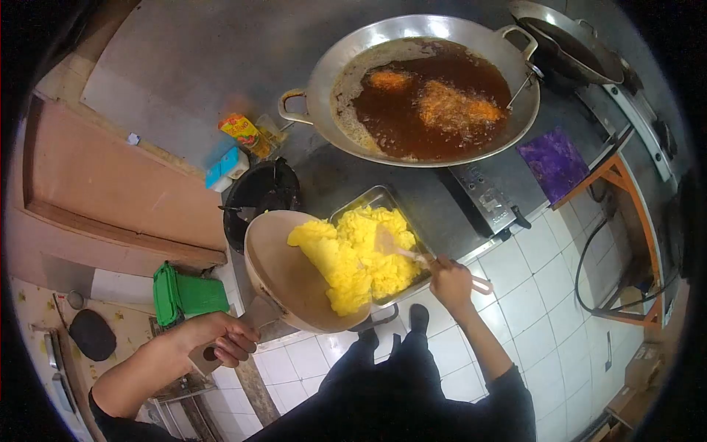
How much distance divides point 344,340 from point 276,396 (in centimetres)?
93.6

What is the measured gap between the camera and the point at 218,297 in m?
1.526

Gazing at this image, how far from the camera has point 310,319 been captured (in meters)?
0.458

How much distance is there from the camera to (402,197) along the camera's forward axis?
653 mm

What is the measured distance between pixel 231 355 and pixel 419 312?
3.781 feet

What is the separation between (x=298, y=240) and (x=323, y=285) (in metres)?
0.127

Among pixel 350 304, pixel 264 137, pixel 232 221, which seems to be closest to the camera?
pixel 350 304

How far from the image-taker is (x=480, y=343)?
1.063ft

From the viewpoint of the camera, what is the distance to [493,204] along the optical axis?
49.6cm

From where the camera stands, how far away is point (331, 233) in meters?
0.565

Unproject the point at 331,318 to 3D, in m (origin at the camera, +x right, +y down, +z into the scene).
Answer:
(-0.044, 0.205, 0.474)

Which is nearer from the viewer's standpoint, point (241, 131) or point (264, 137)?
point (241, 131)

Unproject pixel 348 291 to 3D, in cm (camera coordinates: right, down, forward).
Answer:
(-0.7, 16.3, 55.2)

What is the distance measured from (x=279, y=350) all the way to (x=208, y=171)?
139.3cm

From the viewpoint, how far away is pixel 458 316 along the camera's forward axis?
1.212ft

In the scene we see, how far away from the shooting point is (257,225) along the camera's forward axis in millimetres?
543

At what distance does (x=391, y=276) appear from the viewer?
57.4 cm

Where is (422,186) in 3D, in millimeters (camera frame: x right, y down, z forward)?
(211, -118, 633)

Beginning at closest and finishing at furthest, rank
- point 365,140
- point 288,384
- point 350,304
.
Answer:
point 365,140, point 350,304, point 288,384

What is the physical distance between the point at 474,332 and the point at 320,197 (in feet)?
2.024

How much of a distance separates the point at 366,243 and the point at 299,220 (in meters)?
0.192
